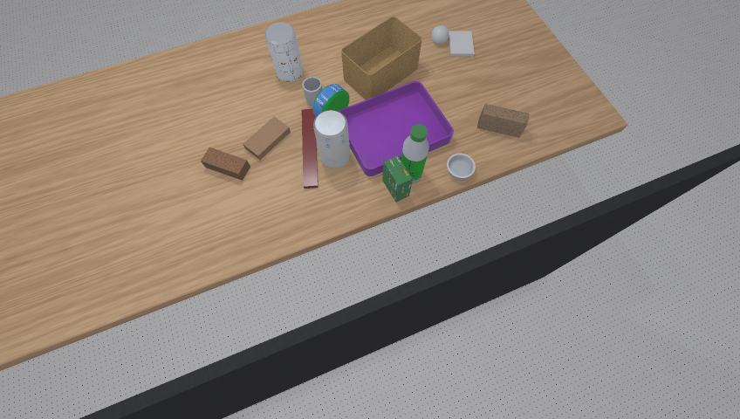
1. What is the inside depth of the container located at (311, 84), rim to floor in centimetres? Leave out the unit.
5
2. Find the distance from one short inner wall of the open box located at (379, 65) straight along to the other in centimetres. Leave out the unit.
16
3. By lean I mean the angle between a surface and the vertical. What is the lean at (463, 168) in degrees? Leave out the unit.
89
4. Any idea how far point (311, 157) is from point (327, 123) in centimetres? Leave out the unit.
12
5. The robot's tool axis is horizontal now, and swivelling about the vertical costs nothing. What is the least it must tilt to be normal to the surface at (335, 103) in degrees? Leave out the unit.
1
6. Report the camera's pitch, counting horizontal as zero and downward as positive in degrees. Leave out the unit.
66
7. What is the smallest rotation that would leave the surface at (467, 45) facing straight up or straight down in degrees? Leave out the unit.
0
